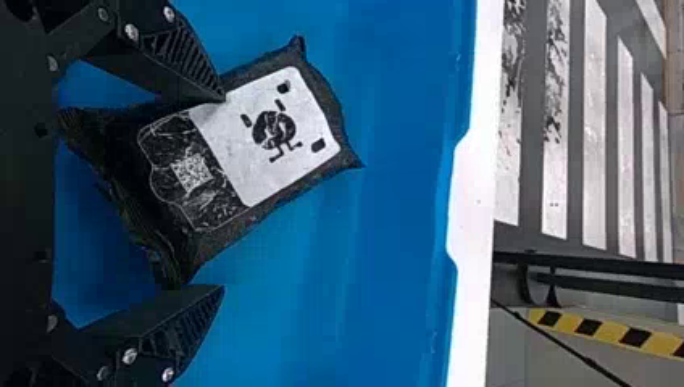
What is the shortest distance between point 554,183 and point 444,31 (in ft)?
8.324

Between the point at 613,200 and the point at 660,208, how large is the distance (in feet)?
6.372

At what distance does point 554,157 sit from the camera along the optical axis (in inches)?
95.01

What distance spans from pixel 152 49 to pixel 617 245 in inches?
159.81

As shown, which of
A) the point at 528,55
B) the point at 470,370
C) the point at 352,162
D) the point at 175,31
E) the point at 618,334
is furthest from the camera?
the point at 528,55

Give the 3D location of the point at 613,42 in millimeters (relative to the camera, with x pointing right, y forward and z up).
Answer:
(2636, 3437, 1479)

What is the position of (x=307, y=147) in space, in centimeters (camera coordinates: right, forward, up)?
(-2.3, 19.9, 2.5)

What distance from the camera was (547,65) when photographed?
2.411m

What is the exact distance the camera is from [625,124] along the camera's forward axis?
3.587 meters

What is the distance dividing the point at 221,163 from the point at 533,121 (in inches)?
96.32

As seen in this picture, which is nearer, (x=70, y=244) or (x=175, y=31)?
(x=175, y=31)

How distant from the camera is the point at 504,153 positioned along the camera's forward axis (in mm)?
1968

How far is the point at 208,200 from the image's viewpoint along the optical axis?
0.164 meters

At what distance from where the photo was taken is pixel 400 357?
215 mm

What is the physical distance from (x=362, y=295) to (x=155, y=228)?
0.142 metres

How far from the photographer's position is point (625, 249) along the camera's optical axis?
338.6 centimetres

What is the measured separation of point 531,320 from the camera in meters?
2.022

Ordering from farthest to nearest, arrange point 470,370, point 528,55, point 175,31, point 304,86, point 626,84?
1. point 626,84
2. point 528,55
3. point 470,370
4. point 304,86
5. point 175,31

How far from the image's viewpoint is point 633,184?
3661 mm

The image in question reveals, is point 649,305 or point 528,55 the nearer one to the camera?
point 528,55

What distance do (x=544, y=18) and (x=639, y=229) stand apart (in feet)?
9.003

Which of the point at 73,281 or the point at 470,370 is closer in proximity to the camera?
the point at 73,281

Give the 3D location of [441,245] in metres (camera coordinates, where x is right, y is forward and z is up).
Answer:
(0.059, 0.222, -0.034)
